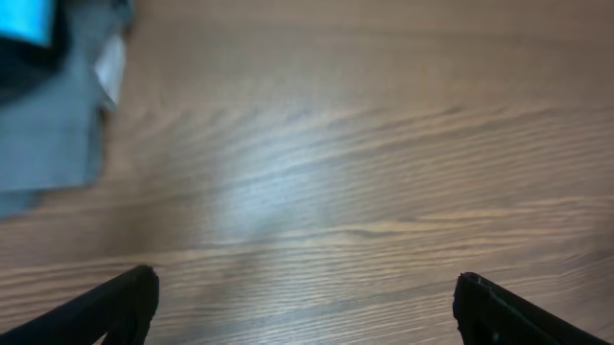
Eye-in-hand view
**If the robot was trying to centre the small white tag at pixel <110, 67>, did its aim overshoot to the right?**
yes

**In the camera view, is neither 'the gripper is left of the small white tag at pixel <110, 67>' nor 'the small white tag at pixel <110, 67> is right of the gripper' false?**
no

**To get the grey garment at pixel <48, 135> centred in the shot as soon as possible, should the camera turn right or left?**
left

